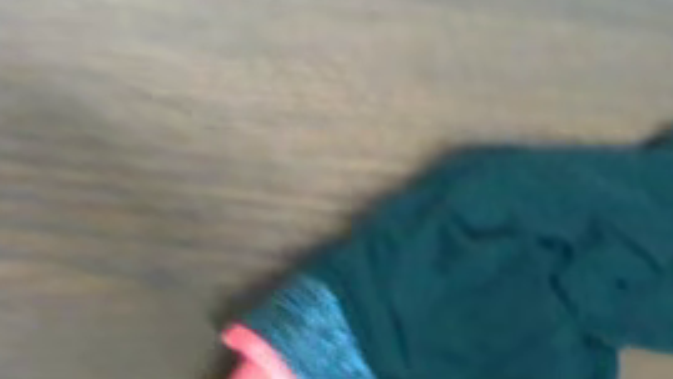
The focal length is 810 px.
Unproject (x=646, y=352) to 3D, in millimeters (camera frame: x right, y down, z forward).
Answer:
(175, 92, 432)

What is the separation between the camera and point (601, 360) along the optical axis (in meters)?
0.419

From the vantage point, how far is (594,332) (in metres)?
0.427

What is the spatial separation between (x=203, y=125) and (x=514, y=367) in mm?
199

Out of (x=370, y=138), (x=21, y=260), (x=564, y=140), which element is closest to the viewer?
(x=21, y=260)

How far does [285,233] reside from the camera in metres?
0.414

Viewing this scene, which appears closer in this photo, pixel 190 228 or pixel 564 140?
pixel 190 228

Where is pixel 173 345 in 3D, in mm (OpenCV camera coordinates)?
(-69, 69, 373)

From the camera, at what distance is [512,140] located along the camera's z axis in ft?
1.587

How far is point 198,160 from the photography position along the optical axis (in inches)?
16.64

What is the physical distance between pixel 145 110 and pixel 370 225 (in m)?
0.121

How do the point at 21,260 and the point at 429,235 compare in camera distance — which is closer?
the point at 21,260

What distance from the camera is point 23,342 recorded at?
1.179 feet

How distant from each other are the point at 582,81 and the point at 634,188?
3.49 inches

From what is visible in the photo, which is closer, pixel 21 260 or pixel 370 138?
pixel 21 260

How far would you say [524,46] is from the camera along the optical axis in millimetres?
527

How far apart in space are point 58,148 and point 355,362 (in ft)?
0.551

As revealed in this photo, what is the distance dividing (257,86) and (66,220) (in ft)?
0.398

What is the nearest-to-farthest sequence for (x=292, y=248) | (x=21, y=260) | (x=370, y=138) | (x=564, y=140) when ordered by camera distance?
(x=21, y=260) < (x=292, y=248) < (x=370, y=138) < (x=564, y=140)

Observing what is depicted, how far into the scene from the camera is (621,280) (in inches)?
17.70

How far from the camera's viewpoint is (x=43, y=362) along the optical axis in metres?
0.357

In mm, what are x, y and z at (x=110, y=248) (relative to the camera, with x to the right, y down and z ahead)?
(-97, 27, 389)

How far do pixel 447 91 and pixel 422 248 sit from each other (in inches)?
4.54
